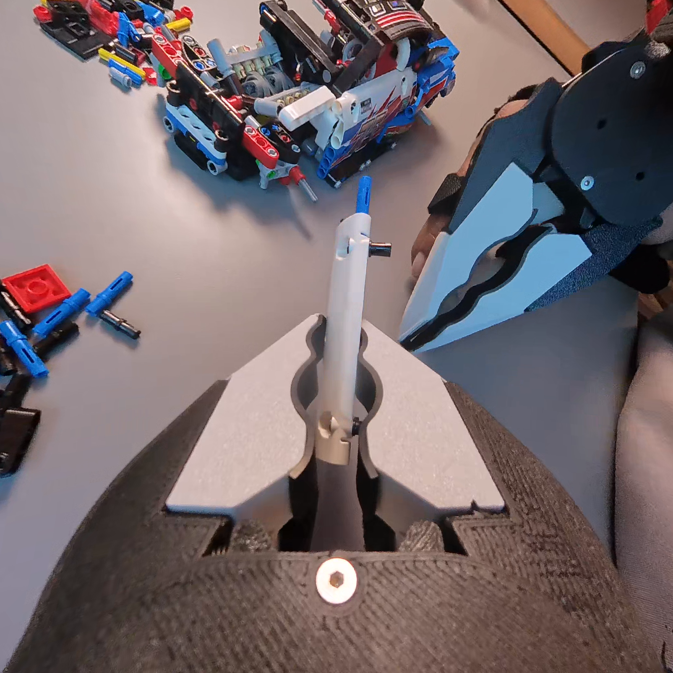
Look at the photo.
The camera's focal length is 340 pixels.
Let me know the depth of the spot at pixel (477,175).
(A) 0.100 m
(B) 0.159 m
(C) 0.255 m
(B) 0.159 m
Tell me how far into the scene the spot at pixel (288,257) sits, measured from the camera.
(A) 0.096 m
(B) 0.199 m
(B) 0.199 m
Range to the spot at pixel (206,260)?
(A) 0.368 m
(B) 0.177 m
(B) 0.177 m
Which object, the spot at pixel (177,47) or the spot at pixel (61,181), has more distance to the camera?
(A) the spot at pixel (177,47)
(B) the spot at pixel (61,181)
(A) the spot at pixel (177,47)
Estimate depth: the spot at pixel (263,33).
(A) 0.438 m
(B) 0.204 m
(B) 0.204 m
